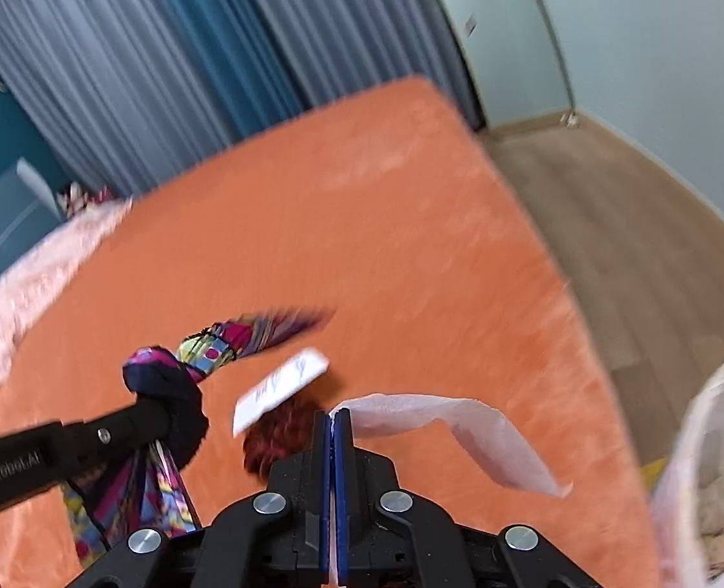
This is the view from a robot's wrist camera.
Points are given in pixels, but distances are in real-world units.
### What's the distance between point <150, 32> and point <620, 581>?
94 inches

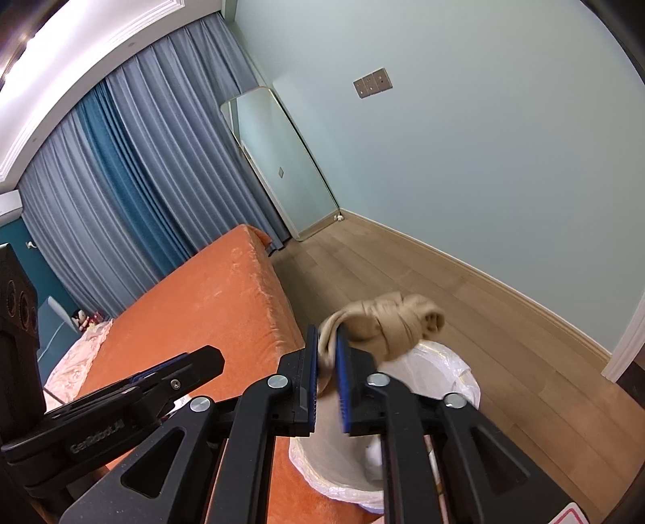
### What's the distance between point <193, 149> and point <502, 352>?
92 inches

